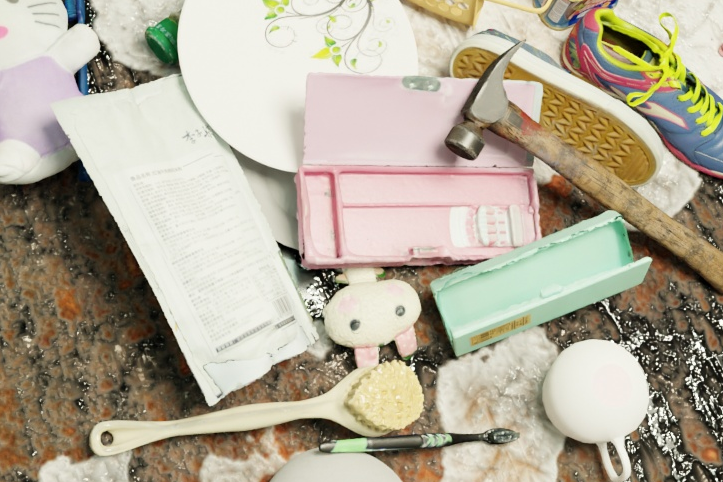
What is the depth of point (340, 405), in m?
0.72
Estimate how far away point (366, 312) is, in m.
0.79
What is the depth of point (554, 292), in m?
0.77
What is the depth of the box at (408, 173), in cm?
84.2
